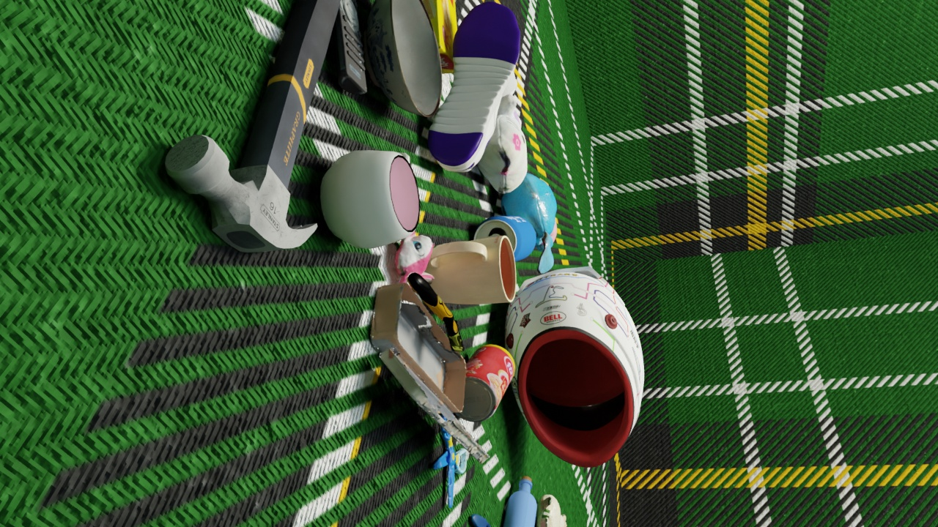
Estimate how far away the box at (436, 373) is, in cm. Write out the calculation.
Endpoints: (374, 301), (488, 457)
Physical size ≈ 21.4 cm
Size in pixels = √((488 - 374)² + (457 - 301)²) = 193 px
Focal length ≈ 670 px
Depth = focal length · physical size / size in pixels = 670 · 21.4 / 193 = 74.3 cm
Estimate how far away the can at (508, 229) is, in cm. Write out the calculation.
Endpoints: (481, 223), (534, 249)
Physical size ≈ 9.7 cm
Size in pixels = √((534 - 481)² + (249 - 223)²) = 59 px
Depth = focal length · physical size / size in pixels = 670 · 9.7 / 59 = 110.2 cm
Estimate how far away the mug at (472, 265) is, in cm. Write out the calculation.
Endpoints: (426, 269), (516, 269)
Physical size ≈ 11.1 cm
Size in pixels = 516 - 426 = 90 px
Depth = focal length · physical size / size in pixels = 670 · 11.1 / 90 = 82.6 cm
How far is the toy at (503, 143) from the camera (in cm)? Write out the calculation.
Endpoints: (515, 91), (484, 178)
Physical size ≈ 15.7 cm
Size in pixels = √((515 - 484)² + (178 - 91)²) = 92 px
Depth = focal length · physical size / size in pixels = 670 · 15.7 / 92 = 114.3 cm
